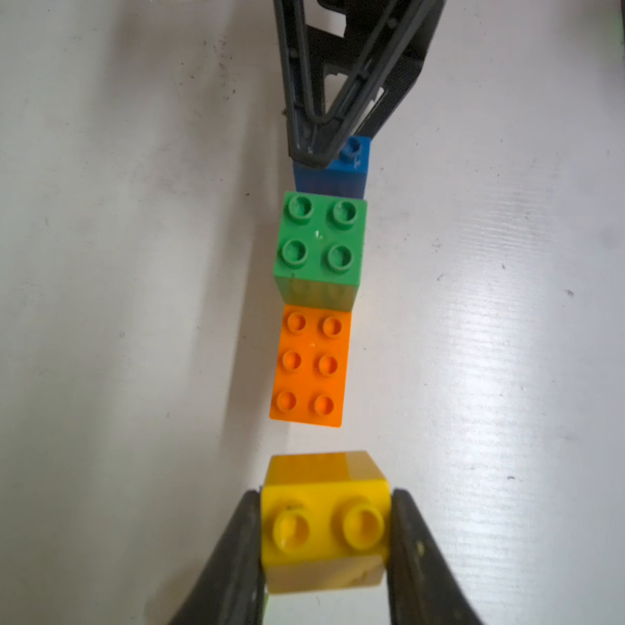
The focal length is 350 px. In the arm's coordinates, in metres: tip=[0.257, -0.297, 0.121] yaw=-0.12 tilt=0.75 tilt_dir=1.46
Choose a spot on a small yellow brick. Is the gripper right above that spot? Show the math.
Small yellow brick: at (324, 523)
Where the gripper would land: (328, 508)
Gap right in the image ≈ -0.001 m
Gap up in the image ≈ -0.001 m
Image right, in the arm's axes = (cos(yaw), sin(yaw)) = (cos(-0.12), sin(-0.12)) = (0.993, -0.120)
Image up, in the arm's axes = (-sin(yaw), cos(yaw)) = (0.120, 0.993)
Move = gap right × image right + gap up × image up = -0.001 × (0.993, -0.120) + (-0.001) × (0.120, 0.993) = (-0.001, -0.001) m
New position = tip + move = (0.257, -0.297) + (-0.001, -0.001) = (0.256, -0.298) m
Length of the move = √((-0.001)² + (-0.001)²) = 0.001 m
Lined up (within 0.02 m)? 0.001 < 0.02, so yes
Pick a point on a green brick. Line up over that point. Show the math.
Green brick: at (320, 237)
Where the gripper would land: (328, 508)
Gap right in the image ≈ -0.003 m
Gap up in the image ≈ 0.084 m
Image right, in the arm's axes = (cos(yaw), sin(yaw)) = (cos(-0.12), sin(-0.12)) = (0.993, -0.120)
Image up, in the arm's axes = (-sin(yaw), cos(yaw)) = (0.120, 0.993)
Move = gap right × image right + gap up × image up = -0.003 × (0.993, -0.120) + 0.084 × (0.120, 0.993) = (0.007, 0.084) m
New position = tip + move = (0.257, -0.297) + (0.007, 0.084) = (0.264, -0.213) m
Length of the move = √(0.007² + 0.084²) = 0.084 m
Lined up before the move (within 0.02 m)? 0.084 ≥ 0.02, so no
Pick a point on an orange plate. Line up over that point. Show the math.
Orange plate: at (309, 365)
Where the gripper would land: (328, 508)
Gap right in the image ≈ -0.008 m
Gap up in the image ≈ 0.042 m
Image right, in the arm's axes = (cos(yaw), sin(yaw)) = (cos(-0.12), sin(-0.12)) = (0.993, -0.120)
Image up, in the arm's axes = (-sin(yaw), cos(yaw)) = (0.120, 0.993)
Move = gap right × image right + gap up × image up = -0.008 × (0.993, -0.120) + 0.042 × (0.120, 0.993) = (-0.003, 0.043) m
New position = tip + move = (0.257, -0.297) + (-0.003, 0.043) = (0.254, -0.254) m
Length of the move = √((-0.003)² + 0.043²) = 0.043 m
Lined up before the move (within 0.02 m)? 0.043 ≥ 0.02, so no
